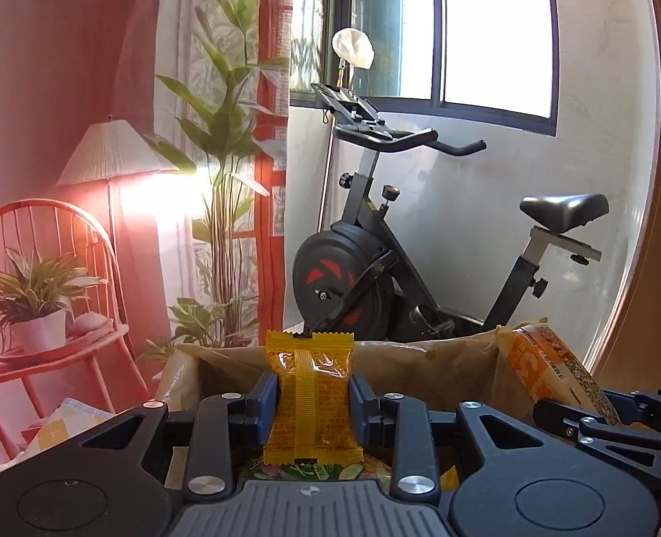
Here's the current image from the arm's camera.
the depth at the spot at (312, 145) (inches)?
55.9 in.
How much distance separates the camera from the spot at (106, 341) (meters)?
0.699 m.
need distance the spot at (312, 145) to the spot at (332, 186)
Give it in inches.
7.7 in.
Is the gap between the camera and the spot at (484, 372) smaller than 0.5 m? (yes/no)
Yes.
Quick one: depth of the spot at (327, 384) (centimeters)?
13.8 cm.
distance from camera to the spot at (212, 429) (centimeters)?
7.9 cm.
